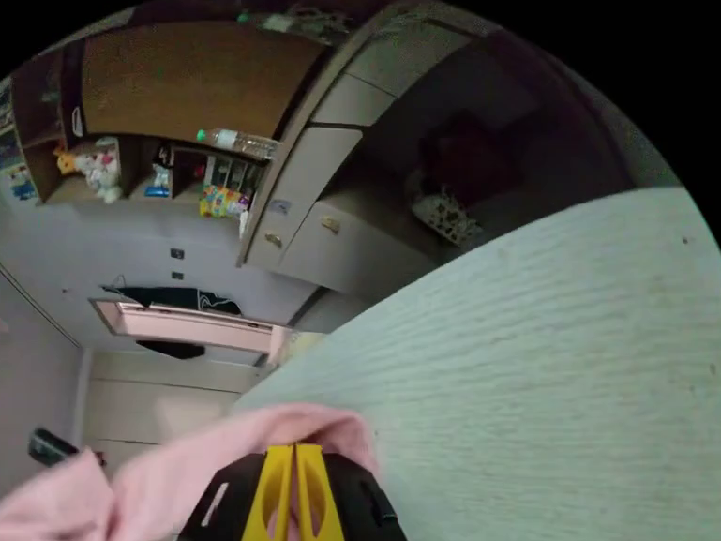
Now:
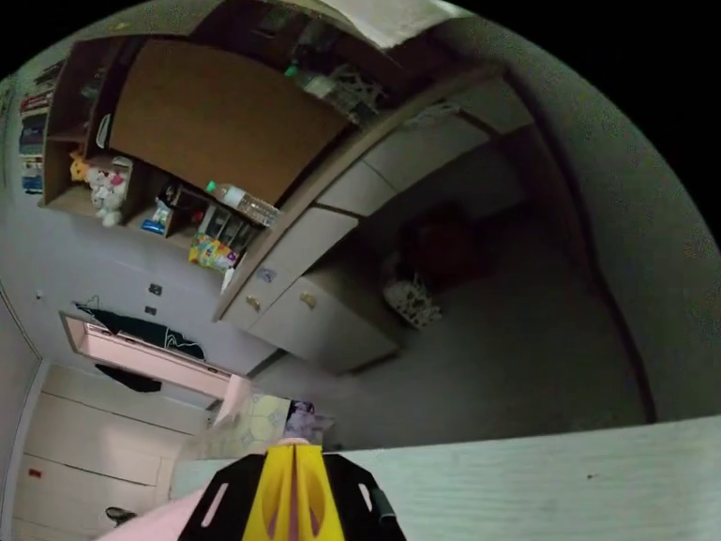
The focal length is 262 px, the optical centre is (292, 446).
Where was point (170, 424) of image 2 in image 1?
[220, 386]
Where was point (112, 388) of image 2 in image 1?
[157, 361]
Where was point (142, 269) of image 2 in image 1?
[159, 236]
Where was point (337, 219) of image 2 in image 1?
[338, 135]
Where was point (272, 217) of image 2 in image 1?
[272, 148]
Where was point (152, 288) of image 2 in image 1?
[173, 253]
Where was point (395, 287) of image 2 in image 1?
[423, 202]
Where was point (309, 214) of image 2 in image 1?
[307, 135]
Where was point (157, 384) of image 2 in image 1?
[201, 349]
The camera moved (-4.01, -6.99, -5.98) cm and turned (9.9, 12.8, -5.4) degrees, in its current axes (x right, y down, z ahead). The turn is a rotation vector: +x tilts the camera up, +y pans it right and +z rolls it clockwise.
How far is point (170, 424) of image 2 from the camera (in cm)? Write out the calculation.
In image 1: (220, 386)
Lens distortion: too large to triangulate
Estimated depth: about 346.5 cm
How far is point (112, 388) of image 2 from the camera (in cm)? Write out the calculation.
In image 1: (157, 361)
Lens distortion: too large to triangulate
Estimated depth: about 303.8 cm
